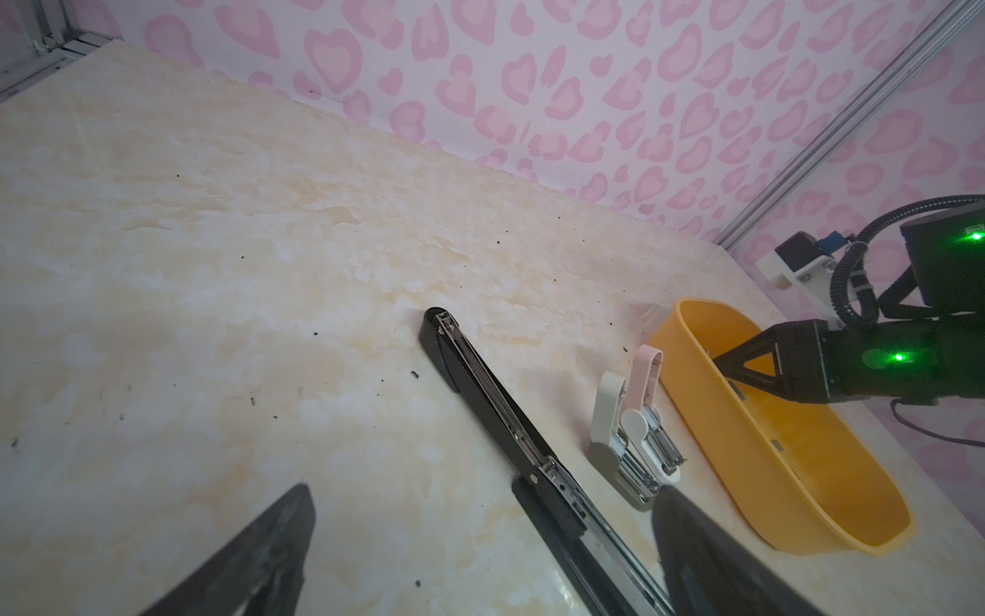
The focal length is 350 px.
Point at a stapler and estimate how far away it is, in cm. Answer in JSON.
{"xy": [627, 467], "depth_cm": 27.6}
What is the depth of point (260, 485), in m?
0.191
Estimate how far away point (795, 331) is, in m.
0.306
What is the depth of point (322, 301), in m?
0.283
